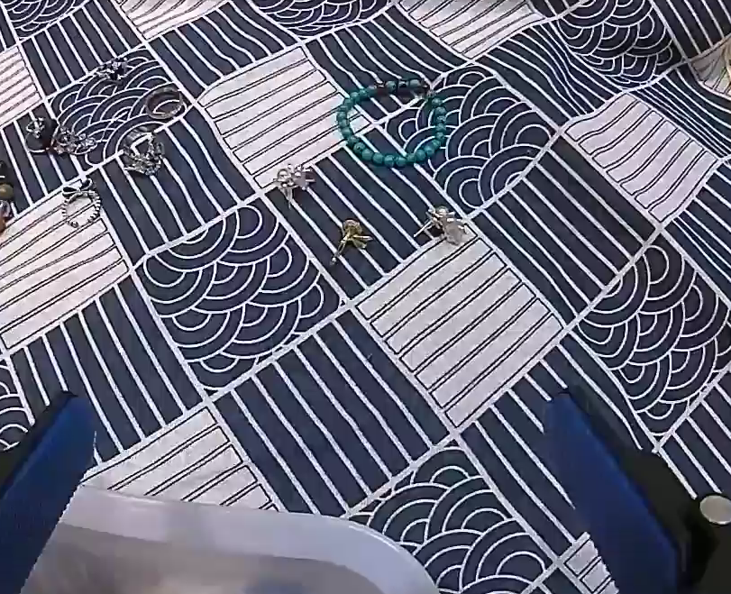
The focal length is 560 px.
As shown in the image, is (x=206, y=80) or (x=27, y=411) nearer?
(x=27, y=411)

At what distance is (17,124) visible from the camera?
27.8cm

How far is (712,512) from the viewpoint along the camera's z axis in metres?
0.070

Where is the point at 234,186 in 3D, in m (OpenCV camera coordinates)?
(-0.066, -0.055, 0.270)

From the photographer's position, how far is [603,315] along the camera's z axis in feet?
0.831

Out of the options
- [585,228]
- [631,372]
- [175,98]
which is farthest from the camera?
[175,98]

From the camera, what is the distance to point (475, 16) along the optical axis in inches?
12.78

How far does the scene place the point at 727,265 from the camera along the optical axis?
237 millimetres

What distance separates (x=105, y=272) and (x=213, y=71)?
0.450 feet

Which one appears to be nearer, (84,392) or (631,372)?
(84,392)

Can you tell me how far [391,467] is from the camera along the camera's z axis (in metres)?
0.222

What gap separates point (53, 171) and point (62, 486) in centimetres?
23.5

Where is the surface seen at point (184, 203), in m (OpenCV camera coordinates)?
(-0.090, -0.046, 0.264)

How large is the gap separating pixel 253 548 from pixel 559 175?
0.749ft

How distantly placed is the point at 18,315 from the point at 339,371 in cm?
15.7

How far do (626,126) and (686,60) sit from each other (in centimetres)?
9.2

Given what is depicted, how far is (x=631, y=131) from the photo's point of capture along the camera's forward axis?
0.279 m

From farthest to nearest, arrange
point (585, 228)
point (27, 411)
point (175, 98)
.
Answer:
point (175, 98) → point (585, 228) → point (27, 411)

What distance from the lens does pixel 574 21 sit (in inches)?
12.60

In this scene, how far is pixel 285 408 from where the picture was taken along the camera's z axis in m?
0.229

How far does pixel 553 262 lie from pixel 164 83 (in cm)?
24.1

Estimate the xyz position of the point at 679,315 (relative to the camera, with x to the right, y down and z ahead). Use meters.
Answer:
(0.154, 0.013, 0.242)
